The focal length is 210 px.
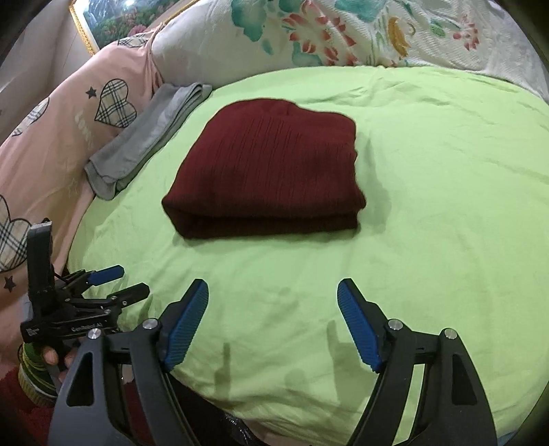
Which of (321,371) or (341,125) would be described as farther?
(341,125)

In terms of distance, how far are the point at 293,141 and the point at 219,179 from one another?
9.1cm

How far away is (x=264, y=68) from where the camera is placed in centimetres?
52.3

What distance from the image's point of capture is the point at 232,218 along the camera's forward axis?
23.7 cm

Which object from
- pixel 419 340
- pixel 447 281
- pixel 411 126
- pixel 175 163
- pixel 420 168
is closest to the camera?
pixel 419 340

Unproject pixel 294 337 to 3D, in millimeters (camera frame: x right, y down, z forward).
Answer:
(18, 91, 153)

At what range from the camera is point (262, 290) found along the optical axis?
187 millimetres

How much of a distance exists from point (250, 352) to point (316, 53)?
67.2 cm

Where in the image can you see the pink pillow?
(51, 154)

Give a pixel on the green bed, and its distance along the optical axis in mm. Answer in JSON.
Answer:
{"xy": [428, 205], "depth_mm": 163}

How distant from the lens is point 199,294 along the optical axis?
0.346 ft

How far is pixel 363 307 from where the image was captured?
89 mm

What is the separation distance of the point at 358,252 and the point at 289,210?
7.4 cm

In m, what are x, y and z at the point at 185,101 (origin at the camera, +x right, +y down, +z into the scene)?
(-0.279, -0.397, 0.549)

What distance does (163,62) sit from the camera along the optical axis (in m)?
0.561

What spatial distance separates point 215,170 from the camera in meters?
0.209

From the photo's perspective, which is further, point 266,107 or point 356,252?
point 266,107

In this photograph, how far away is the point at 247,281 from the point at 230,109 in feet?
0.924

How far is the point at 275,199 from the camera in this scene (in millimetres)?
196
